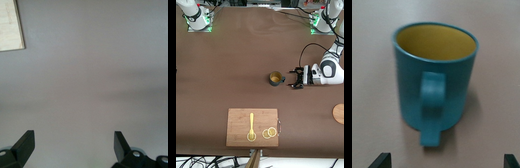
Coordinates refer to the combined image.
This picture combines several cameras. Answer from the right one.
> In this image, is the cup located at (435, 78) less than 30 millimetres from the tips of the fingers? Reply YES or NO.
NO.
